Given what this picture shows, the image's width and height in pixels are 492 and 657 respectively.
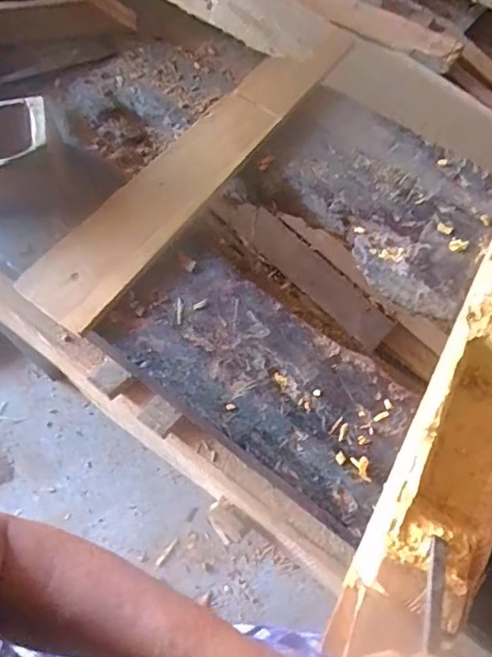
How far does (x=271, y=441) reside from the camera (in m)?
0.465

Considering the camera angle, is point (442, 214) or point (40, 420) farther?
point (40, 420)

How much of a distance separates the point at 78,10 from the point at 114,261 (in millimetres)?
372

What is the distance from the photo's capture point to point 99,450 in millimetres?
1147

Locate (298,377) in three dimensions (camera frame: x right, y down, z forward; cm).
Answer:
(4.7, 4.3, 48.8)

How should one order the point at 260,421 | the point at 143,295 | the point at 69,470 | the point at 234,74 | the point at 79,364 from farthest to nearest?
the point at 69,470 > the point at 234,74 > the point at 79,364 > the point at 143,295 > the point at 260,421

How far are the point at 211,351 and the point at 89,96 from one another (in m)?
0.378

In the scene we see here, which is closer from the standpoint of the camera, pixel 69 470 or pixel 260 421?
pixel 260 421

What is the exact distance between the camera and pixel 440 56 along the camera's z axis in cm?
99.7

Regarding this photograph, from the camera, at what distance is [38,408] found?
1.216 m

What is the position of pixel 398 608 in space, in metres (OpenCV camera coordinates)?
(0.104, 0.190, 0.372)

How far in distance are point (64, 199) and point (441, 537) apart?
48.2 centimetres

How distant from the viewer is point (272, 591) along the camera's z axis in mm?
1042

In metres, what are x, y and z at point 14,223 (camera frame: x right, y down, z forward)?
(-0.241, -0.109, 0.576)

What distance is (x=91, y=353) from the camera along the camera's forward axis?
577mm

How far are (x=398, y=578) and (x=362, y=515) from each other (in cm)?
6.6

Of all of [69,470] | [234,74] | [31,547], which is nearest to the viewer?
[31,547]

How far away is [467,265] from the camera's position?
0.539 metres

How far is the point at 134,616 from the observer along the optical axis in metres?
0.334

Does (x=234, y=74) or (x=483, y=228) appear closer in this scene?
(x=483, y=228)

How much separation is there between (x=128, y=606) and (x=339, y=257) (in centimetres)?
75.5

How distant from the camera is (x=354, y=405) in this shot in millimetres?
476

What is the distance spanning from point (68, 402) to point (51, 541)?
887 mm
